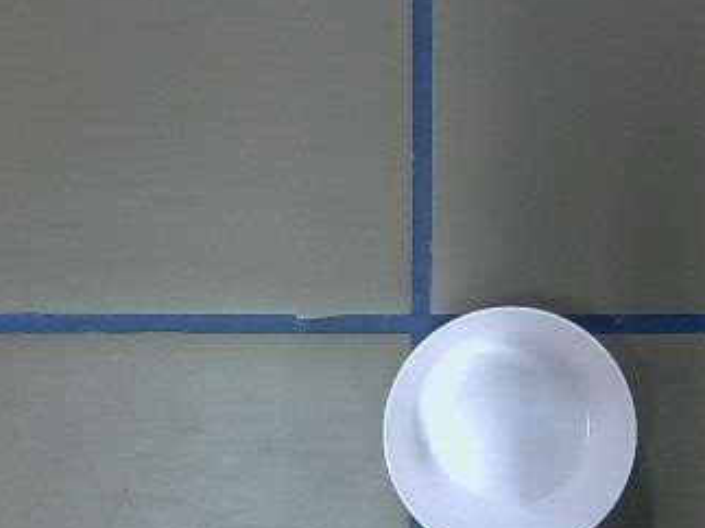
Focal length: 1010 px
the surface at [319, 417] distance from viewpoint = 52.2 cm.
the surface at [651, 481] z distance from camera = 50.2 cm.
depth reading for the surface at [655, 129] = 51.0 cm.
